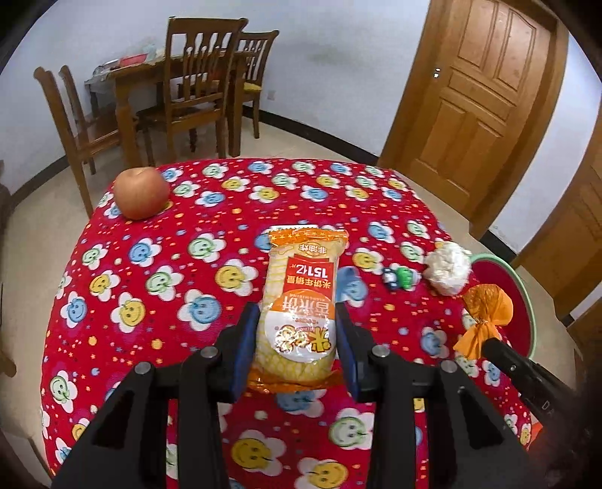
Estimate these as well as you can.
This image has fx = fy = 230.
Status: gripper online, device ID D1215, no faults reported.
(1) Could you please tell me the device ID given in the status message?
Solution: The device ID is D1215.
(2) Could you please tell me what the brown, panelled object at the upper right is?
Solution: A wooden door
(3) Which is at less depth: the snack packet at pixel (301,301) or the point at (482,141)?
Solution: snack packet at pixel (301,301)
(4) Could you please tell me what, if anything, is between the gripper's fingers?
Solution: A packaged snack in a clear, orange and red wrapper is between the gripper's fingers.
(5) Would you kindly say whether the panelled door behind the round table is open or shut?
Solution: The door is shut.
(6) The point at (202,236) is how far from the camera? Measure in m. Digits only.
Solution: 0.242
